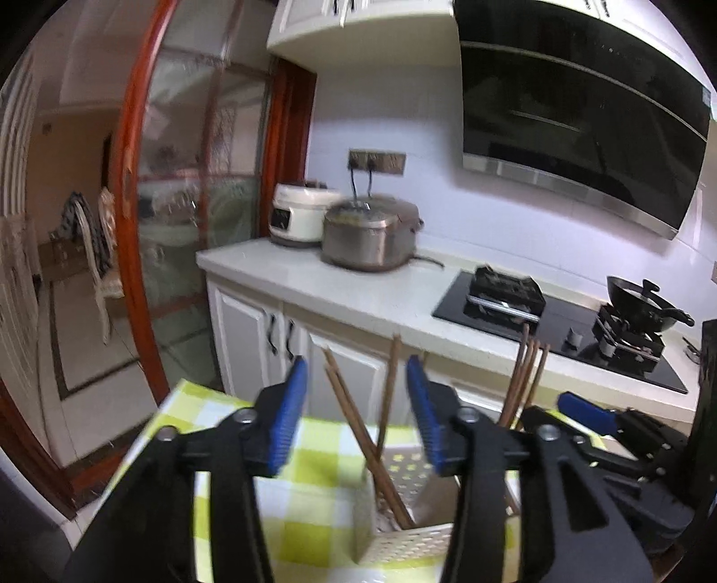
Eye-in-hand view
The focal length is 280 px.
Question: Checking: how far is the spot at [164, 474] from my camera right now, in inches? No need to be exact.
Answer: 2

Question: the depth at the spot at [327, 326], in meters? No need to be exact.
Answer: 0.66

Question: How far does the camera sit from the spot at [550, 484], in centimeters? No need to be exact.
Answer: 5

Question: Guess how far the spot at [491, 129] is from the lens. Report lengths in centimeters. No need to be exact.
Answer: 67

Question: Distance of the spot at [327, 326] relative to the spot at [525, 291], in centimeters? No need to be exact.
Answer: 52

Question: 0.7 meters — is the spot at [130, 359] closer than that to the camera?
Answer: No.

